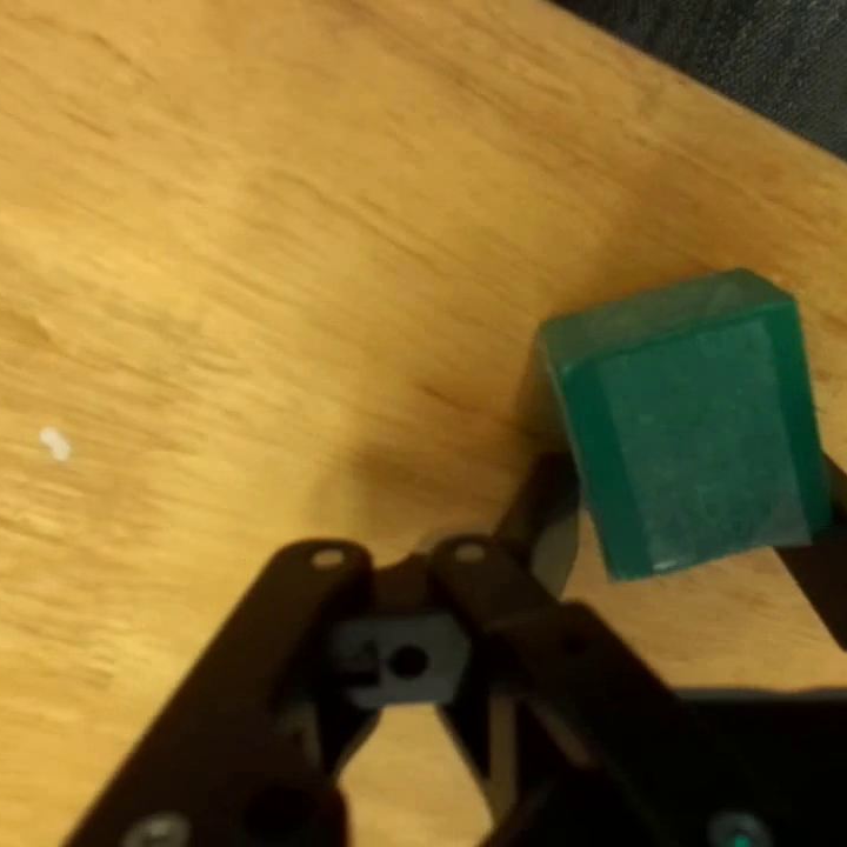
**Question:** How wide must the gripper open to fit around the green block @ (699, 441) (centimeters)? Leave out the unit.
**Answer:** 3.9

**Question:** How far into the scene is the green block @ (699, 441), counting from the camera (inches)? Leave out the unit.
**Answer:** 5.4

